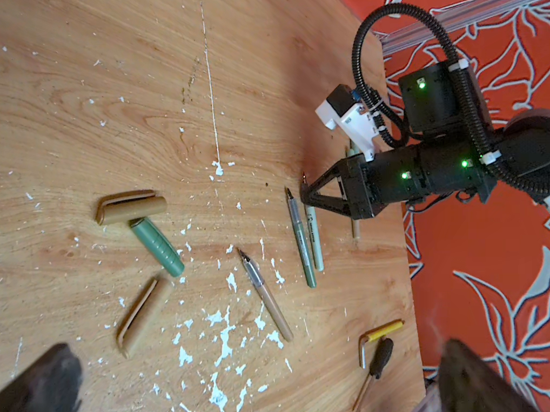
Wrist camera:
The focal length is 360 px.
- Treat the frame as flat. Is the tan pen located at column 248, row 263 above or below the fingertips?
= above
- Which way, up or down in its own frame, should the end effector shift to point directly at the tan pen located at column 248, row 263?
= down
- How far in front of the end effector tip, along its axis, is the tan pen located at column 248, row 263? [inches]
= 9.1
